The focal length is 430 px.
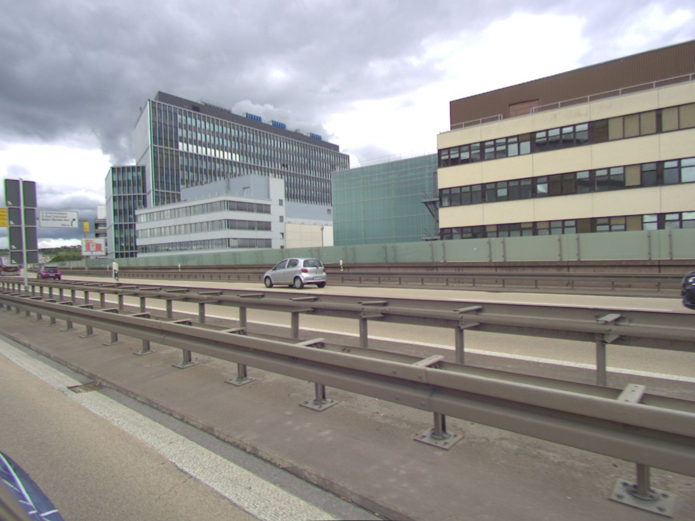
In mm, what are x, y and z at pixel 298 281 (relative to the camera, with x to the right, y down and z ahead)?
(-2330, 961, 20559)

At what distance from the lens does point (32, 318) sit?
38.5ft

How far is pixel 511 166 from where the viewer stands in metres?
42.3

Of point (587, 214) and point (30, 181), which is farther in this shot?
point (587, 214)

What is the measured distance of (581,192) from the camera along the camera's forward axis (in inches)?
1522

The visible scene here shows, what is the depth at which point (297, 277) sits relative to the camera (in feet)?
66.8

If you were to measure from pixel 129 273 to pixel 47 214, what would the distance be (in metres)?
24.5

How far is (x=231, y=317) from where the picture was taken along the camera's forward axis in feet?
32.1

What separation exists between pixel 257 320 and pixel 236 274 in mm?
22527

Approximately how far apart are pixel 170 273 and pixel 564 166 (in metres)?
36.9

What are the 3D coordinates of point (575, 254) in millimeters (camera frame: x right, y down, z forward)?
(8929, -236, 16773)

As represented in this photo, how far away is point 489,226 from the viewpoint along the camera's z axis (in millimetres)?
43942

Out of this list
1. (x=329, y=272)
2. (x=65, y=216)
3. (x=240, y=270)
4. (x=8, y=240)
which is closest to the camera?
(x=8, y=240)

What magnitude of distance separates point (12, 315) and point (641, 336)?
15.1 m

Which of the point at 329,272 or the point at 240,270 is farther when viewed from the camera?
the point at 240,270

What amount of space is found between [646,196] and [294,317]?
37572 mm

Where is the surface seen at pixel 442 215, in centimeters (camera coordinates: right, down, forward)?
(1038, -476, 4696)

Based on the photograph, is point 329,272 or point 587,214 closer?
point 329,272

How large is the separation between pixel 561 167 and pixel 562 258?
1040 inches

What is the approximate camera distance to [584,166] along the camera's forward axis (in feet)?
126

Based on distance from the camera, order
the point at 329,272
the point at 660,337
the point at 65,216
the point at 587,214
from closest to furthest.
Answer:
the point at 660,337 → the point at 329,272 → the point at 587,214 → the point at 65,216

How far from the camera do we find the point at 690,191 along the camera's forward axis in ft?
111

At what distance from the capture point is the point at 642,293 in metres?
13.7
